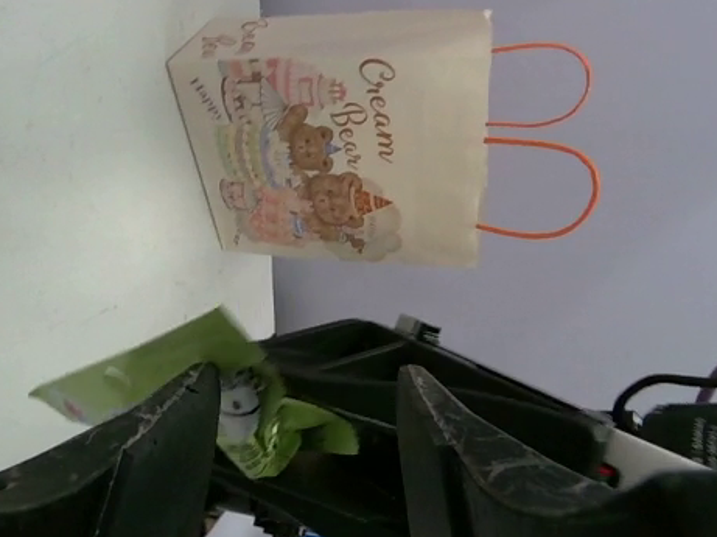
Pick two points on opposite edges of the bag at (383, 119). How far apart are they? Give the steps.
Actual span ≈ 22.0 cm
Endpoints: (383, 13), (383, 260)
Span in the image = 260 - 13 = 247 px
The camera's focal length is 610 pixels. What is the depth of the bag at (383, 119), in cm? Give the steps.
Depth = focal length * actual span / span in the image = 610 * 22.0 / 247 = 54.3 cm
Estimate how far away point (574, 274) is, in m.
0.778
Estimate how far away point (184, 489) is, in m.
0.116
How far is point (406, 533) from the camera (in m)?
0.183
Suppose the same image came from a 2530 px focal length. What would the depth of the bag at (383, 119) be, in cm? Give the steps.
Depth = focal length * actual span / span in the image = 2530 * 22.0 / 247 = 225.3 cm
